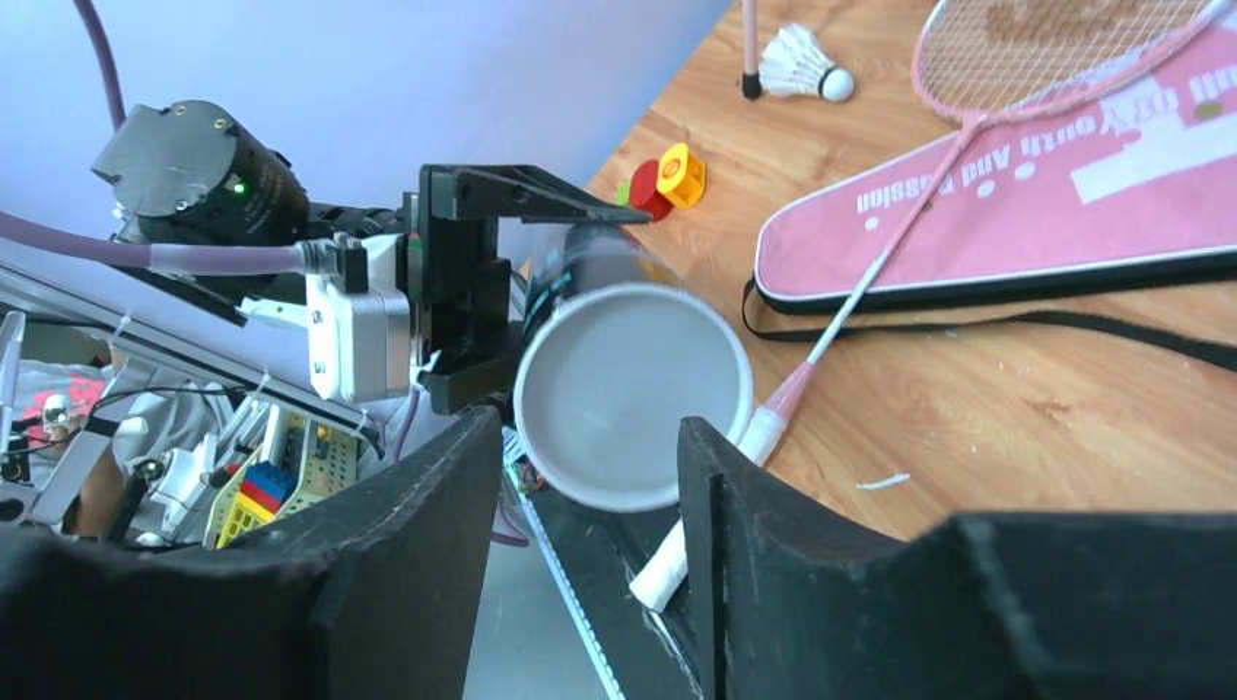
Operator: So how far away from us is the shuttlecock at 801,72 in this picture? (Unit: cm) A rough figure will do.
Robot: 57 centimetres from the camera.
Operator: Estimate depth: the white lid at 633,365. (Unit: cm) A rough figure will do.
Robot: About 17 centimetres from the camera.
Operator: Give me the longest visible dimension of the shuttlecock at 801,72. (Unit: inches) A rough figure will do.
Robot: Looks like 3 inches.
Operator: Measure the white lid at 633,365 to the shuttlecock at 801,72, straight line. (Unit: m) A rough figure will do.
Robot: It's about 0.50 metres.
